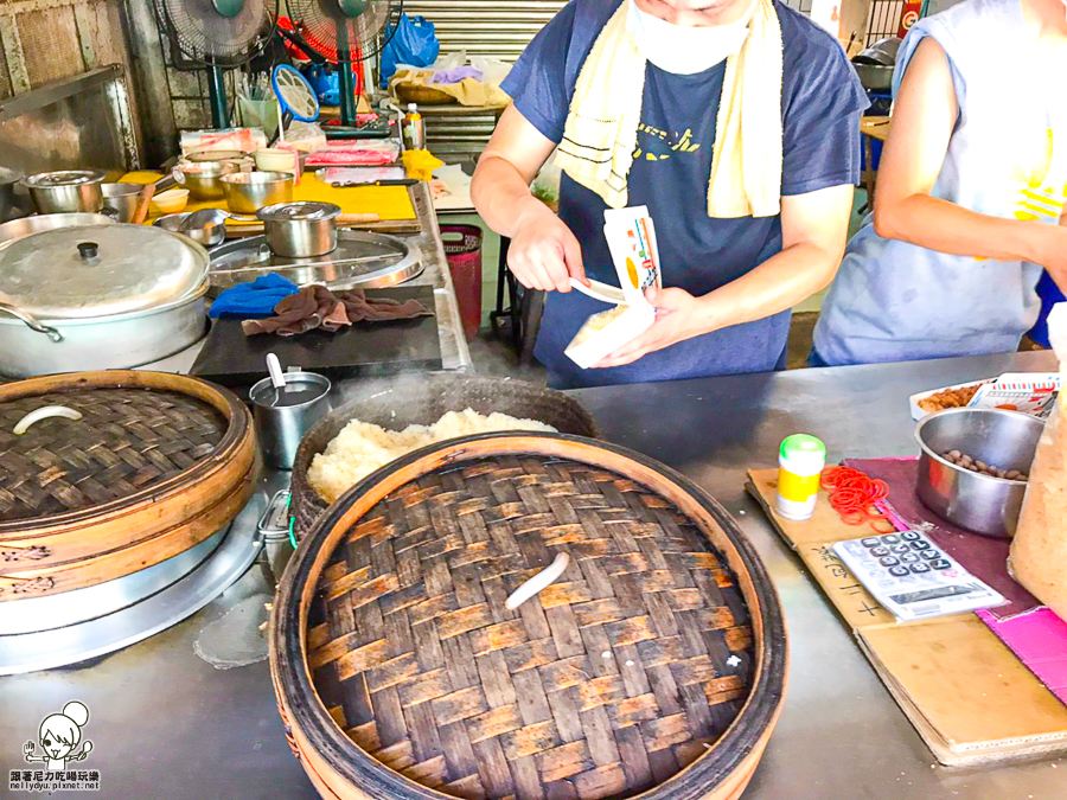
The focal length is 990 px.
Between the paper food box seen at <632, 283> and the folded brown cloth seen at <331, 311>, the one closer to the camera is the paper food box.
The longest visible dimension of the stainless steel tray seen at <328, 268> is 38.9 cm.
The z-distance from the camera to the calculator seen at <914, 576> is 101.5 cm.
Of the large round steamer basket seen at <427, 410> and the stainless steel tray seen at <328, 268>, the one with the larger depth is the stainless steel tray.
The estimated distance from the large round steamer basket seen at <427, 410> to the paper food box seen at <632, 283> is 28.3 cm.
